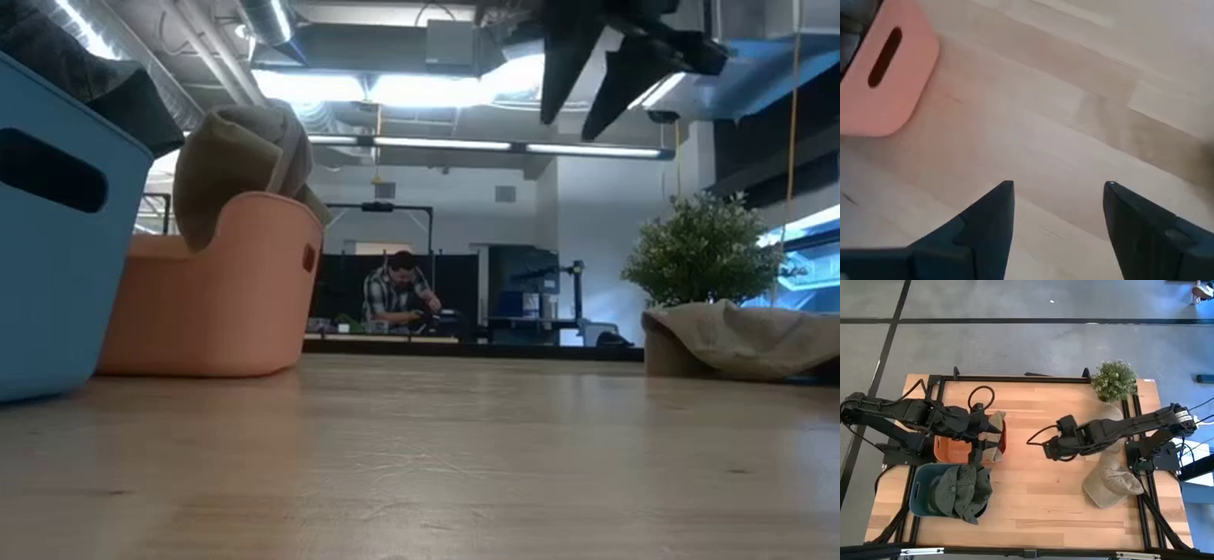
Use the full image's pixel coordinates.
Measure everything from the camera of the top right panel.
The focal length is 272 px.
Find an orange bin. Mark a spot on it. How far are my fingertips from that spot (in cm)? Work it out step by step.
Where the fingertips would meet: at (1064, 194), depth ≈ 10.9 cm
Orange bin: at (878, 79), depth ≈ 25.1 cm
Forward = object depth − fingertip depth = 25.1 − 10.9 = 14.2 cm
Right of the fingertips ≈ -16.0 cm
Down from the fingertips ≈ -8.3 cm
Distance = √(forward² + right² + down²) = √(14.2² + (-16.0)² + (-8.3)²) = 22.9 cm
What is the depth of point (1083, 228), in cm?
28.7
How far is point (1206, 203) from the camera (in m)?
0.276
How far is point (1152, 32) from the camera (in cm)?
31.1
